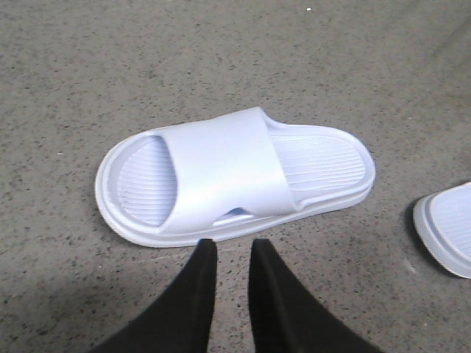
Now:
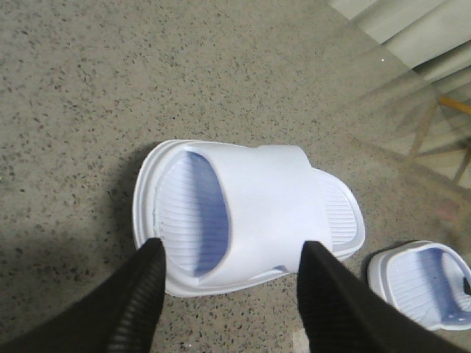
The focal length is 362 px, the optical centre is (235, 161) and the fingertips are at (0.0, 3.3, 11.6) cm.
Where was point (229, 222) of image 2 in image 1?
[179, 180]
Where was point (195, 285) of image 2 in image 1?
[157, 233]
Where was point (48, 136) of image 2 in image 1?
[46, 151]
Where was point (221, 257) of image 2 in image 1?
[172, 208]
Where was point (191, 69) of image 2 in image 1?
[170, 75]
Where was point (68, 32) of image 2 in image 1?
[59, 78]
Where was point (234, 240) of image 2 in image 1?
[179, 194]
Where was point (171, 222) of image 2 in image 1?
[140, 191]
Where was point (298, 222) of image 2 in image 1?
[246, 172]
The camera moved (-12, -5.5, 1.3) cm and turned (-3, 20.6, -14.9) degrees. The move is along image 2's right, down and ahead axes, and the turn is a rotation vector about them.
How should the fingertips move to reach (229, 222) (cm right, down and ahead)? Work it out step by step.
In image 1: (179, 180)
Lens distortion: small
With the camera's turn undone = (179, 180) rotated by (3, -20.6, 14.9) degrees = (32, 127)
Shift in x = 32 - 229 = -197 px
Pixels from centre = 32 - 235 = -203 px
Depth = (focal length · move right - pixels from centre · move ahead) / shift = (362 · (-12) - (-203) · 1.3) / (-197) = (-4344 - (-263.9)) / (-197) = -4080.1 / (-197) = 20.7 cm
Right of the camera = (x - centre x) · depth / focal length = (229 - 235) · 20.7 / 362 = -0.3 cm
Down from the camera = (y - centre y) · depth / focal length = (222 - 161) · 20.7 / 362 = 3.5 cm
Offset = (right, down, depth) - fingertips = (-0.3, 3.5, 20.7) - (0.0, 3.3, 11.6) = (-0.3, 0.2, 9.1) cm
Between the fingers? no
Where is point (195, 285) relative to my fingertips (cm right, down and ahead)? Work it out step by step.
In image 1: (157, 233)
Lens distortion: small
With the camera's turn undone = (157, 233) rotated by (3, -20.6, 14.9) degrees = (-12, 179)
Shift in x = -12 - 195 = -207 px
Pixels from centre = -12 - 235 = -247 px
Depth = (focal length · move right - pixels from centre · move ahead) / shift = (362 · (-12) - (-247) · 1.3) / (-207) = (-4344 - (-321.1)) / (-207) = -4022.9 / (-207) = 19.4 cm
Right of the camera = (x - centre x) · depth / focal length = (195 - 235) · 19.4 / 362 = -2.1 cm
Down from the camera = (y - centre y) · depth / focal length = (285 - 161) · 19.4 / 362 = 6.6 cm
Offset = (right, down, depth) - fingertips = (-2.1, 6.6, 19.4) - (0.0, 3.3, 11.6) = (-2.1, 3.3, 7.8) cm
Between the fingers? no
